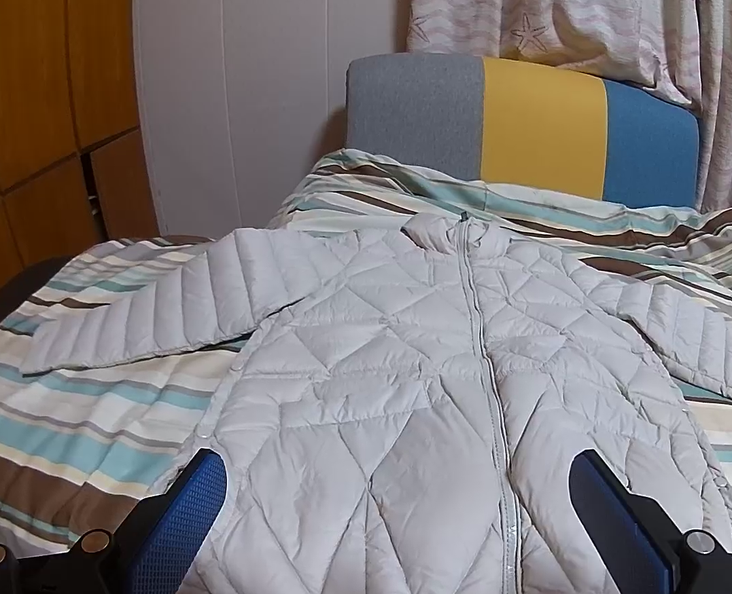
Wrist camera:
Of point (x=175, y=11) and point (x=606, y=377), the lower depth value goes to point (x=606, y=377).
Measured from the camera, the pale grey quilted puffer jacket located at (x=440, y=413) is 13 inches away.
Between point (x=469, y=550) and the bed located at (x=59, y=428), the nearer to the camera turns out to be point (x=469, y=550).
Looking through the camera, point (x=138, y=241) is about 29 inches away.
The distance from the pale grey quilted puffer jacket located at (x=440, y=413) to point (x=674, y=550) is 11 inches.
